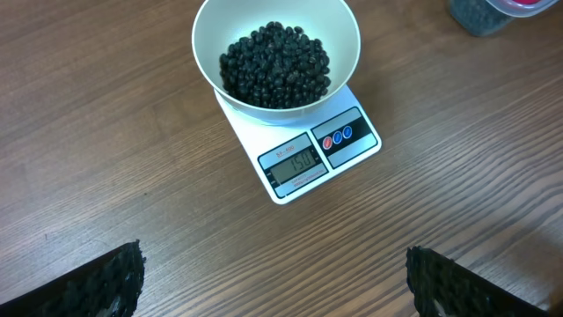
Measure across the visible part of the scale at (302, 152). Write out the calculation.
True size ≈ 14.8 cm
Edge pixels: (245, 150), (351, 93)
Size in the image = sqrt((351 - 245)^2 + (150 - 93)^2) = 120 px
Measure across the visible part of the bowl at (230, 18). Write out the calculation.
True size ≈ 15.7 cm
Edge pixels: (196, 62), (357, 62)
Size in the image = 357 - 196 = 161 px
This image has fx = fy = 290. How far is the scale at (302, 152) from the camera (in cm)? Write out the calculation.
Distance from the camera = focal length * true size / size in the image = 290 * 14.8 / 120 = 35.8 cm
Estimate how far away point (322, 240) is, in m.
0.328
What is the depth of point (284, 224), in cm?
33.1
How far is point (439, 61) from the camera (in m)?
0.405
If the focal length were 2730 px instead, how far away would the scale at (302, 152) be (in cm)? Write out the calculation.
Distance from the camera = focal length * true size / size in the image = 2730 * 14.8 / 120 = 336.7 cm
